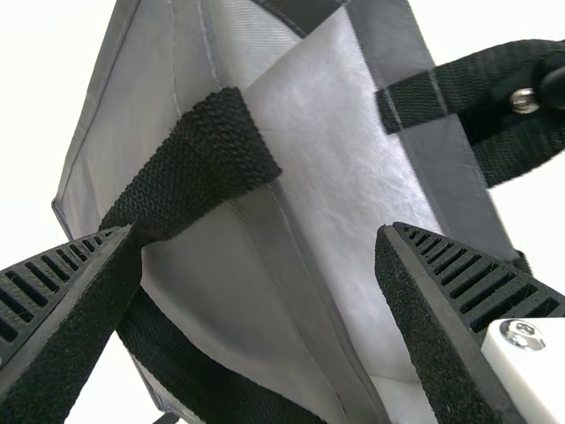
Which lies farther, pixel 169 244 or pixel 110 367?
pixel 110 367

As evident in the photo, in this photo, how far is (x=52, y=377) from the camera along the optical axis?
68 mm

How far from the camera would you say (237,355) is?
0.544 feet

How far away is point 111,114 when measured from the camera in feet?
0.640

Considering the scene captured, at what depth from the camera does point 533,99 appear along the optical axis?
0.168 m

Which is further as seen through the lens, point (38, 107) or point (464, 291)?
point (38, 107)

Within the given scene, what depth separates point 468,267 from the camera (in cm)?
8.7

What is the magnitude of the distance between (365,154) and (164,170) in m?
0.117

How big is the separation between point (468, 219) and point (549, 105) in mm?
66

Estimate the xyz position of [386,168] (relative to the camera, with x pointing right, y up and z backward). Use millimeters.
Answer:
(59, 24, -197)

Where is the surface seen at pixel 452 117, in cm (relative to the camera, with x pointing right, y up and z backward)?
(8.9, 4.9, -18.0)

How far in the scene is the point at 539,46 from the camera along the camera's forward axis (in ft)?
0.525

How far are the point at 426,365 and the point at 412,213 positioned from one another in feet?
0.438

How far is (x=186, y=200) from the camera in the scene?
0.123m

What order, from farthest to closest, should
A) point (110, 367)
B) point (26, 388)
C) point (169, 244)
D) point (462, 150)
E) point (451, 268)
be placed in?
point (110, 367)
point (462, 150)
point (169, 244)
point (451, 268)
point (26, 388)

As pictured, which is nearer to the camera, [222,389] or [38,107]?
[222,389]

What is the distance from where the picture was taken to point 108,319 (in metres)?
0.094

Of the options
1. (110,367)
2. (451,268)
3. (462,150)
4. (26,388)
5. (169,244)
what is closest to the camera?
(26,388)

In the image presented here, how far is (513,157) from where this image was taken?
0.586ft

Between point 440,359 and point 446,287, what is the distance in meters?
0.018

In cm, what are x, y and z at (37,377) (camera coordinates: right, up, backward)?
(-4.5, -3.1, -6.3)

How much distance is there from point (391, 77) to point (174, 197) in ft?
0.440

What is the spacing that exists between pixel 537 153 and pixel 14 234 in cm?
47.7
